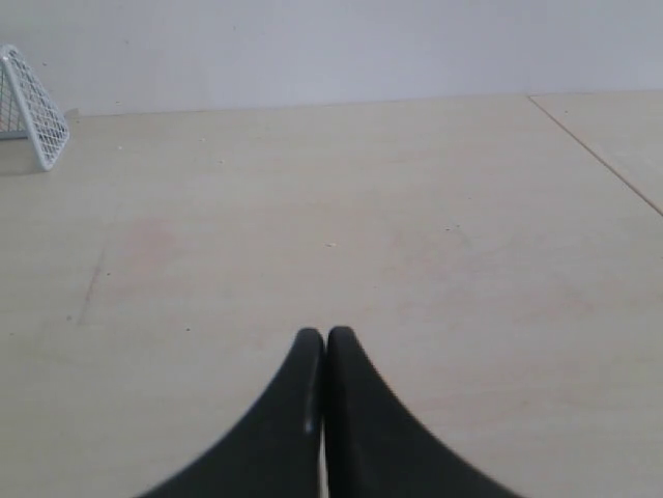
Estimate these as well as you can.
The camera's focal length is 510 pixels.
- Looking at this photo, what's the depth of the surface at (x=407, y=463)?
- Roughly 6.7 cm.
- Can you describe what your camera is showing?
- My dark gripper fingers point over a mostly empty, pale, wood-like surface with a white mesh-sided frame at the upper left and a plain light wall behind.
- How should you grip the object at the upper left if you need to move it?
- Gently, by its solid frame
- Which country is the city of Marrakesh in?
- Morocco
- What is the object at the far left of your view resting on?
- It is resting on the pale, wood-like surface.
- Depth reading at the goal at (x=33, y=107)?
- Roughly 53.3 cm.
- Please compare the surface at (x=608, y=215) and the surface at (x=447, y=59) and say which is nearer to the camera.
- The surface at (x=608, y=215).
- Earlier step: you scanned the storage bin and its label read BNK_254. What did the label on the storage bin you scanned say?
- BNK_254
